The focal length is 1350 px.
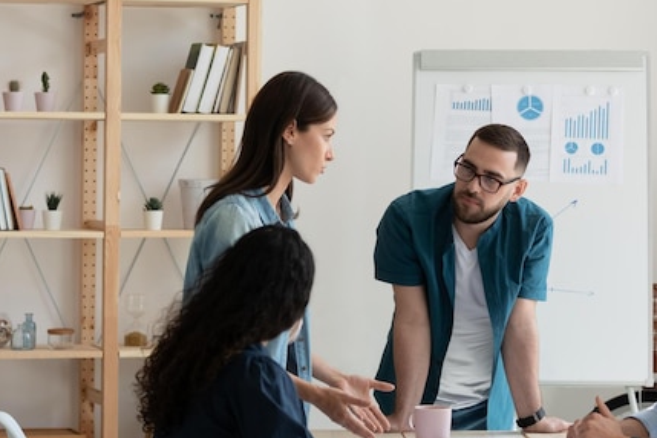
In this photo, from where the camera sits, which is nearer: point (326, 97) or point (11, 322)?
point (326, 97)

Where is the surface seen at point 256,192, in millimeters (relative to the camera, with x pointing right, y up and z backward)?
(-144, 54, -2707)

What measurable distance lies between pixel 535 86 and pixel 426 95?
14.0 inches

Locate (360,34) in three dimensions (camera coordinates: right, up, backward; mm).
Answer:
(117, 672, -4917)

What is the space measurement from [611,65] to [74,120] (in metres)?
1.82

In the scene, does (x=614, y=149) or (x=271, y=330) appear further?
(x=614, y=149)

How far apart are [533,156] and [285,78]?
1.84 meters

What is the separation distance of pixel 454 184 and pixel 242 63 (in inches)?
53.5

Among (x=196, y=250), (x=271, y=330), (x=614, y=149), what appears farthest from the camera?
(x=614, y=149)

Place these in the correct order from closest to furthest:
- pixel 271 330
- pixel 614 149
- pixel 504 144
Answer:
pixel 271 330, pixel 504 144, pixel 614 149

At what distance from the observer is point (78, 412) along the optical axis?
4728 mm

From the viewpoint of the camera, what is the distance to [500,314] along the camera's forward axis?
3253 mm

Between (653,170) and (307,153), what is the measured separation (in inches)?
106

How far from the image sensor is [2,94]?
15.1 feet

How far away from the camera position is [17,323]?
4.71 metres

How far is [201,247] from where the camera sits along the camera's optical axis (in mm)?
2622

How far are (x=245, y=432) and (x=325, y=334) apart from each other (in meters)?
2.78

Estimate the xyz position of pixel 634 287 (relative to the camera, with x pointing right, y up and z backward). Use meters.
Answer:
(1.00, -0.22, -4.40)

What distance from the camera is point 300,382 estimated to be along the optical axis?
107 inches

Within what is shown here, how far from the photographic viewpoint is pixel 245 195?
2.68 m

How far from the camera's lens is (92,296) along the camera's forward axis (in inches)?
185

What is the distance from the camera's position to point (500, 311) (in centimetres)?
325

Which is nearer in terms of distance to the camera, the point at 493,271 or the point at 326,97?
the point at 326,97
